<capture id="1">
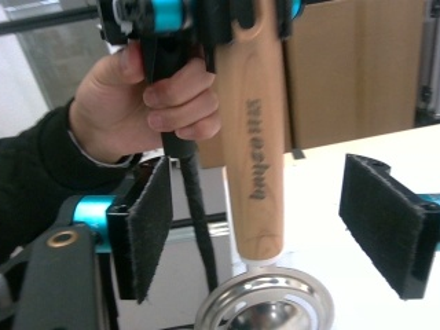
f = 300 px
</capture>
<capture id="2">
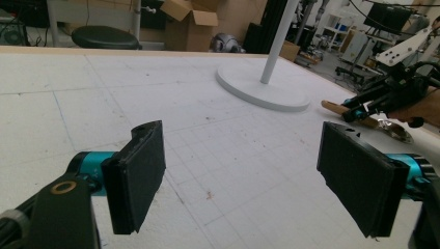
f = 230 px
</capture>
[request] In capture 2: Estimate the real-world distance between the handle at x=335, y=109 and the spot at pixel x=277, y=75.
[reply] about 17 cm
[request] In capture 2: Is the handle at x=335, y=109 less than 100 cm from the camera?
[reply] yes
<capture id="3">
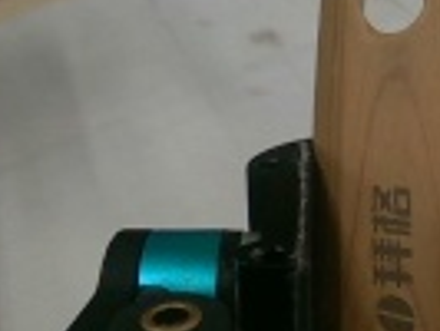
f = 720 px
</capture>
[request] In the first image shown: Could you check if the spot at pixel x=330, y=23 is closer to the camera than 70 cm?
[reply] no
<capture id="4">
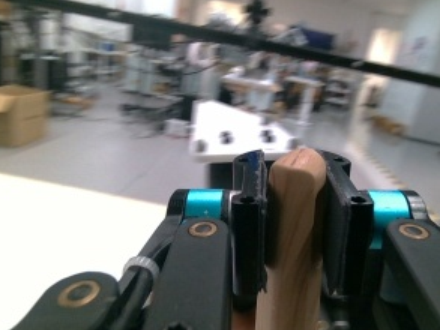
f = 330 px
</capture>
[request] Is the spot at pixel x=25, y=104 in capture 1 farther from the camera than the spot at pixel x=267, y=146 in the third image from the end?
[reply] yes
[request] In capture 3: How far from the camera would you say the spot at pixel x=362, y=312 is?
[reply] about 9 cm
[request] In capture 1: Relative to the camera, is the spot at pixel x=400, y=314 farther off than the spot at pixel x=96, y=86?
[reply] yes
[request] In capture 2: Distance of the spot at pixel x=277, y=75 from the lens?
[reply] about 56 cm
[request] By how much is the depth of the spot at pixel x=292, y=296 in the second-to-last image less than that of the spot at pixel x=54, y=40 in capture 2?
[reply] 157 cm
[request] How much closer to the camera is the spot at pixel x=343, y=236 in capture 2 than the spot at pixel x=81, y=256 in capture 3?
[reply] 11 cm
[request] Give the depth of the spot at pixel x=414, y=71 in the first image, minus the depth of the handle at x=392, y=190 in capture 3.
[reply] 174 cm
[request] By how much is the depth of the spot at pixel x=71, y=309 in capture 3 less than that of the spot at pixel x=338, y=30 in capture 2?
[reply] 384 cm
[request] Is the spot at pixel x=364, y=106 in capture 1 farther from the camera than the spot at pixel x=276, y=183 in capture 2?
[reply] yes
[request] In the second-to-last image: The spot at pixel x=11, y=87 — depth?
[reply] about 46 cm
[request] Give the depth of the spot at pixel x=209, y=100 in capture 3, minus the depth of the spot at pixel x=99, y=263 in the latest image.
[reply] -8 cm
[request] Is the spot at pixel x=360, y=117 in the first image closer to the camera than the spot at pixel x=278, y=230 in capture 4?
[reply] no
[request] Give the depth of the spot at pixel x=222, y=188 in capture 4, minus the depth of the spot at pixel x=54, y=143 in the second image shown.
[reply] -6 cm
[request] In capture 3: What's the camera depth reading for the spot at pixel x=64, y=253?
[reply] about 32 cm
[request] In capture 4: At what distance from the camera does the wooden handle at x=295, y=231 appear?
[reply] about 8 cm
